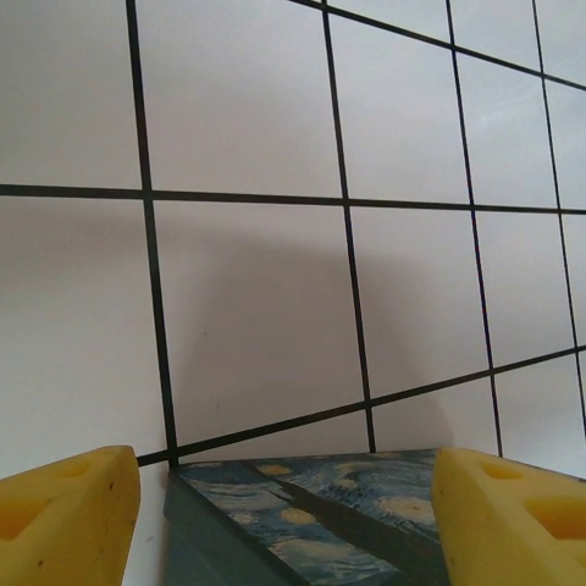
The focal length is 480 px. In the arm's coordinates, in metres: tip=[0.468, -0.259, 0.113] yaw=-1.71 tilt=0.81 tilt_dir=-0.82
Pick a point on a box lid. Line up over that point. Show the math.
Box lid: pixel (316, 507)
Where the gripper would land: (133, 419)
Error right in the picture ≈ 0.042 m
Error up in the picture ≈ -0.023 m
Picture right, in the arm's axes = (cos(yaw), sin(yaw)) = (cos(-1.71), sin(-1.71)) = (-0.139, -0.990)
Picture up, in the arm's axes = (-sin(yaw), cos(yaw)) = (0.990, -0.139)
Move = error right * picture right + error up * picture up = 0.042 * (-0.139, -0.990) + (-0.023) * (0.990, -0.139) = (-0.029, -0.038) m
Target = tip + move = (0.468, -0.259) + (-0.029, -0.038) = (0.439, -0.297) m
Length of the move = sqrt((-0.029)^2 + (-0.038)^2) = 0.048 m
Lined up before the move (within 0.02 m)? 0.048 >= 0.02, so no
